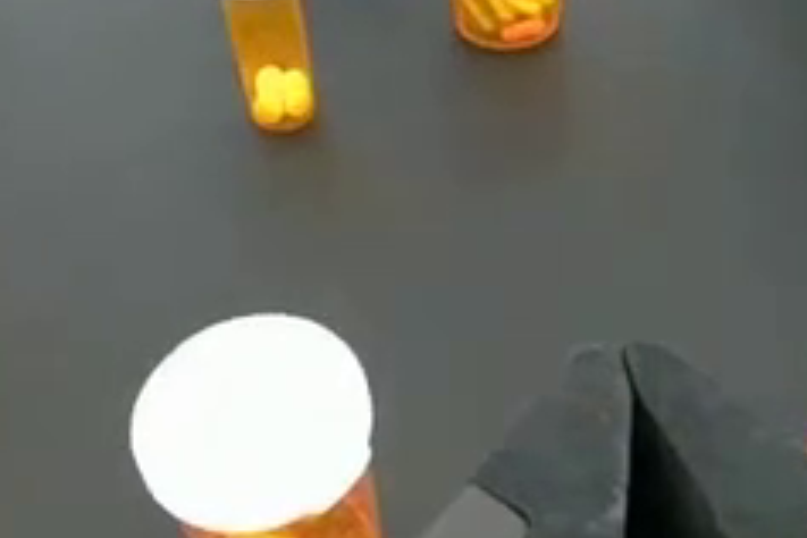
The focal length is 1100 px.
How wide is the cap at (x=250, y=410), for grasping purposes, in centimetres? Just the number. 4.6
